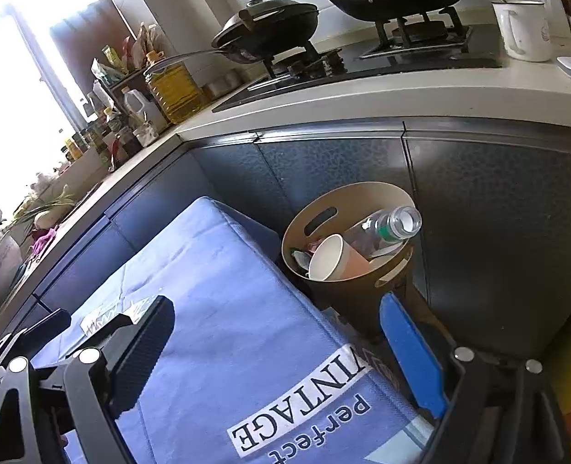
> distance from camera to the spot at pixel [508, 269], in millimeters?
about 393 millimeters
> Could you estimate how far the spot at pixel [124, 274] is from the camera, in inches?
about 21.2 inches
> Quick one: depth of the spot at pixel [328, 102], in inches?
about 16.3 inches
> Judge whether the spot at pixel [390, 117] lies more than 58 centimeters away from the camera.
nope
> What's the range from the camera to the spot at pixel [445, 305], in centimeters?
about 60.6 centimeters
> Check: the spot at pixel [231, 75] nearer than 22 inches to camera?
nope
